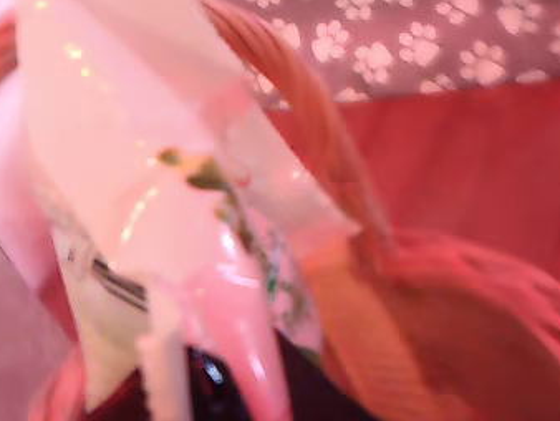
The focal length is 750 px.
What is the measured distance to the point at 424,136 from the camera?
1.765 feet

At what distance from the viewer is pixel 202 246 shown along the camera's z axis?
98 millimetres

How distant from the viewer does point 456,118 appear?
54.0 centimetres

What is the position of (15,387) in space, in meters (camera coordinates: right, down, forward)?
(-0.163, 0.109, 0.458)

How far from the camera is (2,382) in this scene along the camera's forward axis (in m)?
0.45

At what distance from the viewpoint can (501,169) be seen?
0.48 metres

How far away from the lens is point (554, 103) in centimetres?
51.0

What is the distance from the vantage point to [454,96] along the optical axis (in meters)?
0.56

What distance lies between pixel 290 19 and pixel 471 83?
0.500 feet

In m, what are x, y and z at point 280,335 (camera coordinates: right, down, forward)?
(0.000, 0.018, 0.111)

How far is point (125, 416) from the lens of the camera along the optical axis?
0.09m

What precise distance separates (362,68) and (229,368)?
0.53 meters

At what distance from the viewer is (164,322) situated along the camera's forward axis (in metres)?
0.10

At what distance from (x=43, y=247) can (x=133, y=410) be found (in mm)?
528

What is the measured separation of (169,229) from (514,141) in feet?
1.41

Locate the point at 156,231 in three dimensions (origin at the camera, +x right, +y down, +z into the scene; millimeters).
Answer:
(-16, 3, 99)
